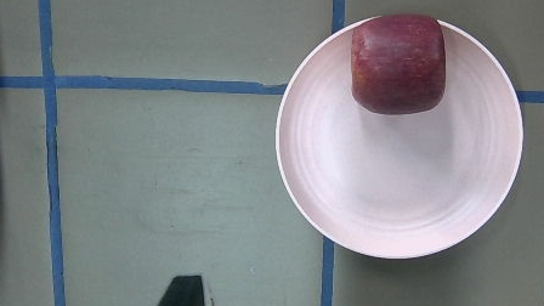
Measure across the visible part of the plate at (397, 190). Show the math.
Actual span ≈ 19.5 cm
Edge pixels: (276, 139), (522, 139)
Span in the image = 522 − 276 = 246 px
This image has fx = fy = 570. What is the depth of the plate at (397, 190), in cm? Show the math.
Distance from the camera = focal length × actual span ÷ span in the image = 570 × 19.5 ÷ 246 = 45.2 cm
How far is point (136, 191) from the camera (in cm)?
49.0
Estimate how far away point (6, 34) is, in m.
0.466
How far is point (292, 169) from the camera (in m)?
0.462
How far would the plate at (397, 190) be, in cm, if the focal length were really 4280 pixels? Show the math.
Distance from the camera = focal length × actual span ÷ span in the image = 4280 × 19.5 ÷ 246 = 339.3 cm
